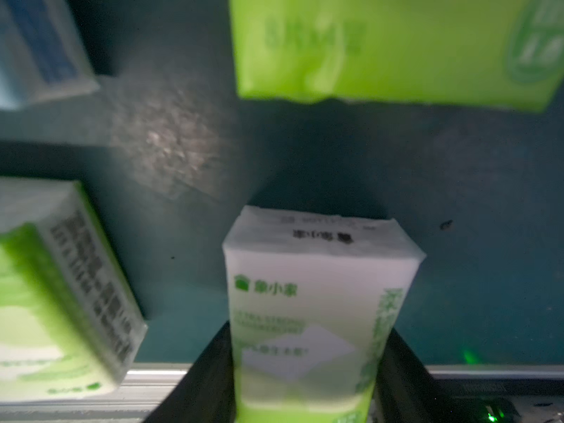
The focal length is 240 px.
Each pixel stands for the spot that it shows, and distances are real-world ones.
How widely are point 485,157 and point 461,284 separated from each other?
0.063 metres

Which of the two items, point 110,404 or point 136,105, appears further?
point 110,404

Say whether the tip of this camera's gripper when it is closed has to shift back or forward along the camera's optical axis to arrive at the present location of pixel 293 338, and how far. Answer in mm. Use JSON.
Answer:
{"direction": "back", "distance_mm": 29}

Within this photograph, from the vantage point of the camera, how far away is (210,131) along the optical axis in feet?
0.225

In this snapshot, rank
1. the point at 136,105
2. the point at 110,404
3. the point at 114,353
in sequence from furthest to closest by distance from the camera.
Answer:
1. the point at 110,404
2. the point at 114,353
3. the point at 136,105

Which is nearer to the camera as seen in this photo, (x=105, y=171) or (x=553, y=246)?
(x=105, y=171)

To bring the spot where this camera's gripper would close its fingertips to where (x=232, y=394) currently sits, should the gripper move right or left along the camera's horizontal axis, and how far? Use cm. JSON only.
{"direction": "left", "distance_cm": 2.4}

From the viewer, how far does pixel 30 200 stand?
67 millimetres

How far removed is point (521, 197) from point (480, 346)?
4.26 inches

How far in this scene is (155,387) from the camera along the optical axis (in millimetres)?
154

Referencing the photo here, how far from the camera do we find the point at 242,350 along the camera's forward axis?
7.1 centimetres

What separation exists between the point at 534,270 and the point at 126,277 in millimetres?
182

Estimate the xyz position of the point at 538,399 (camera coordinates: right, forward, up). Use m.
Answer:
(0.210, 0.187, -0.144)

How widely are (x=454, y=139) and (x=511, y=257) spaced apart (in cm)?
6.9

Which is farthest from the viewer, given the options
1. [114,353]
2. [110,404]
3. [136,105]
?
[110,404]

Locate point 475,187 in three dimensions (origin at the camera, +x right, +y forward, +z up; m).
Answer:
(0.069, 0.079, 0.008)

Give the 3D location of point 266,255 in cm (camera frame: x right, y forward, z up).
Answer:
(-0.3, 5.8, -1.0)

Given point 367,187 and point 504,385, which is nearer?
point 367,187

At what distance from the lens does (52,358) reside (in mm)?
80

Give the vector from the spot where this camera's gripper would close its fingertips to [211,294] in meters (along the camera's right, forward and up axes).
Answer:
(-0.038, 0.012, 0.012)

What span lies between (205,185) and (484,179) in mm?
95

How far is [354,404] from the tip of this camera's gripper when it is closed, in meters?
0.028

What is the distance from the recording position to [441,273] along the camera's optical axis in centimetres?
10.4

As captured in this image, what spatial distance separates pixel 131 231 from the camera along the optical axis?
0.294ft

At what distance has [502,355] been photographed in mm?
150

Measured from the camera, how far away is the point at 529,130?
0.068m

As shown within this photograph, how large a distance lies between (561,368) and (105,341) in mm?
280
